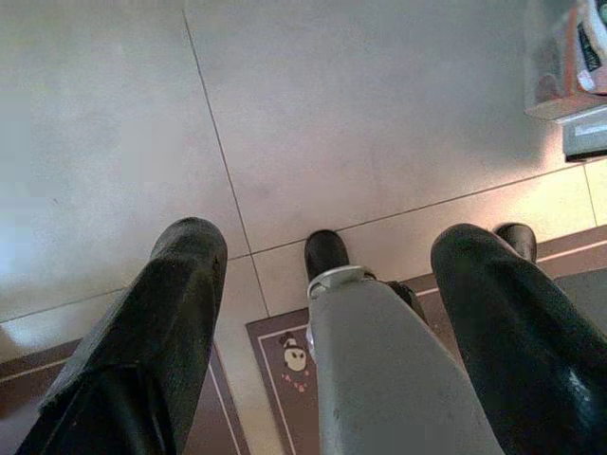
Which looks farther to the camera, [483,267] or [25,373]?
[25,373]

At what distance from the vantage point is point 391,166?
0.631m

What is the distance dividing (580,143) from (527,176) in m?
0.096

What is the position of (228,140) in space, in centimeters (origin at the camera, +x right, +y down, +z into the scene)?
(-12.7, -13.5, 62.4)

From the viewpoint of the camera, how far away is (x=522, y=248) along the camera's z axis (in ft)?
2.038

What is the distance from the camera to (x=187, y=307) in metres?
0.070

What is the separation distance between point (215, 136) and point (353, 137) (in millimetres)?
221

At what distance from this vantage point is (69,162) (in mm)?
621

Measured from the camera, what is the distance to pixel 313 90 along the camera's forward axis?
618 mm

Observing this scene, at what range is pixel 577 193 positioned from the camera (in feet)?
2.074

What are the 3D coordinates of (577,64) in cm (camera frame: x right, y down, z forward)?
(30.8, -18.2, 43.9)

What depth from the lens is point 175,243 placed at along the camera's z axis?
0.285 ft

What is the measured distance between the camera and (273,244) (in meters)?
0.641

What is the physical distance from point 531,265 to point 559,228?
0.674 metres

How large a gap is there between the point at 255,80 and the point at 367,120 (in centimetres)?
19.0

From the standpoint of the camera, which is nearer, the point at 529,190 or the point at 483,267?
the point at 483,267

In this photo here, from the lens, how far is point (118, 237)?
2.078ft

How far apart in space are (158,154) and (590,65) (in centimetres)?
58.7

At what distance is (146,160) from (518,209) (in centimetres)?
61.3

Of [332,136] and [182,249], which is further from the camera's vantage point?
[332,136]

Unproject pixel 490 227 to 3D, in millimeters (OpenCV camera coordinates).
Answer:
(304, 6, 639)
